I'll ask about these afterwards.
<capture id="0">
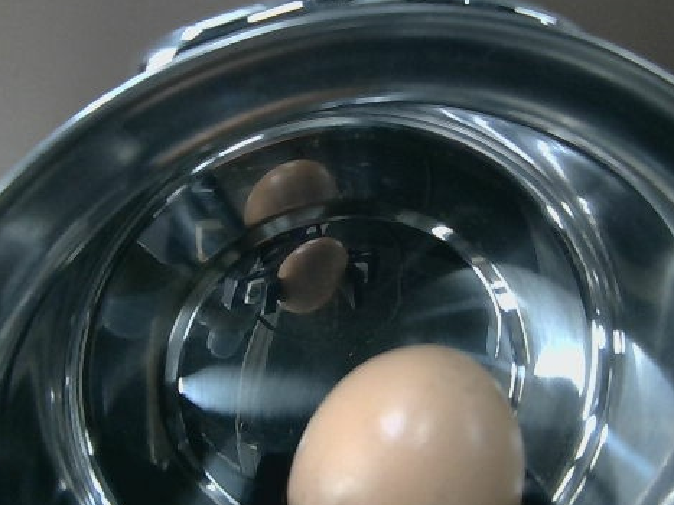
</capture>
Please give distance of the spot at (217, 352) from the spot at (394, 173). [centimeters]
about 8.9 cm
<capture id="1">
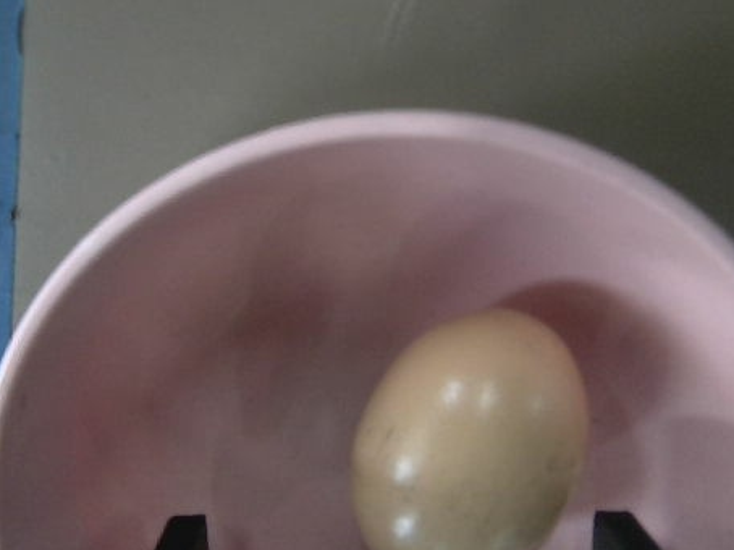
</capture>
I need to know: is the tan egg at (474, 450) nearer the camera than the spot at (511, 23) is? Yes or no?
yes
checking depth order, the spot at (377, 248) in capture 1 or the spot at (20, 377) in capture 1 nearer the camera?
the spot at (20, 377) in capture 1
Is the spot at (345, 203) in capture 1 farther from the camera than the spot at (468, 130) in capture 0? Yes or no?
no
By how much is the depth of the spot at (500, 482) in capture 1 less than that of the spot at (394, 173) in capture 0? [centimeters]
9.8 cm
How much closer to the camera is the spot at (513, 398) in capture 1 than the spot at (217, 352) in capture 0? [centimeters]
11.0 cm
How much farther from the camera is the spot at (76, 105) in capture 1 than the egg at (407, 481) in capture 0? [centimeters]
3.7 cm
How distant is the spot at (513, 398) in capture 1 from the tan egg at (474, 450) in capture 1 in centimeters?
about 1.1 cm
